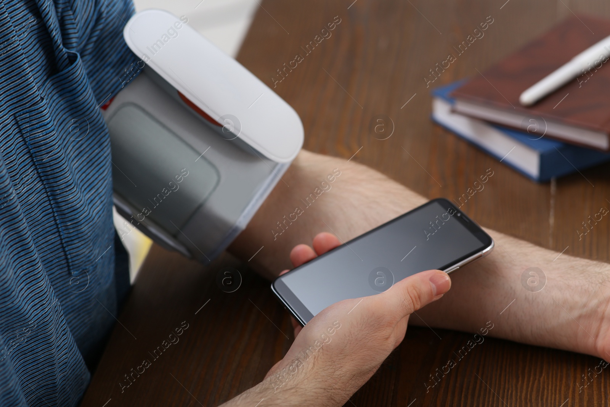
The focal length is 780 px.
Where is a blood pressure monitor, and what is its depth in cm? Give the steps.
Position in the image: (194, 138)
Edge pixels: (166, 12), (216, 255)
Size in pixels = sqrt((216 - 166)**2 + (255 - 12)**2) = 248 px
True size ~ 16.8 cm
Distance from the camera = focal length * true size / size in pixels = 780 * 16.8 / 248 = 52.8 cm
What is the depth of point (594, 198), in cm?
58.9
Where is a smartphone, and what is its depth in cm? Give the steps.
Position in the image: (385, 259)
Edge pixels: (279, 297), (476, 224)
Size in pixels = sqrt((476 - 279)**2 + (297 - 224)**2) = 210 px
True size ~ 13.5 cm
Distance from the camera = focal length * true size / size in pixels = 780 * 13.5 / 210 = 50.1 cm
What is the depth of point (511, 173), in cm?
62.1
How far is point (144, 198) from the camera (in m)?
0.537
